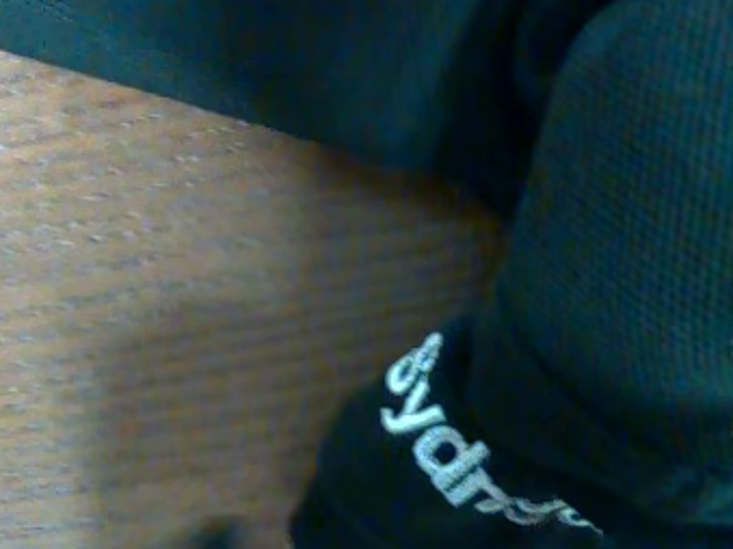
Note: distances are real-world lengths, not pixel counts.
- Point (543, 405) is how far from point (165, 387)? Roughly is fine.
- About 60 mm.
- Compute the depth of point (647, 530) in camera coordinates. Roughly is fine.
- About 90 mm.
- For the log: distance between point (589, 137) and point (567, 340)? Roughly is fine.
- About 22 mm.
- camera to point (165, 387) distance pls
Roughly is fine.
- About 111 mm.
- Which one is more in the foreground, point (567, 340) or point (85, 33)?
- Point (567, 340).
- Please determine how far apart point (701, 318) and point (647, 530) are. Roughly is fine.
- About 36 mm.
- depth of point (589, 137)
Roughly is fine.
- About 73 mm.
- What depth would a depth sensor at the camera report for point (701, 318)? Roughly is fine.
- About 69 mm.
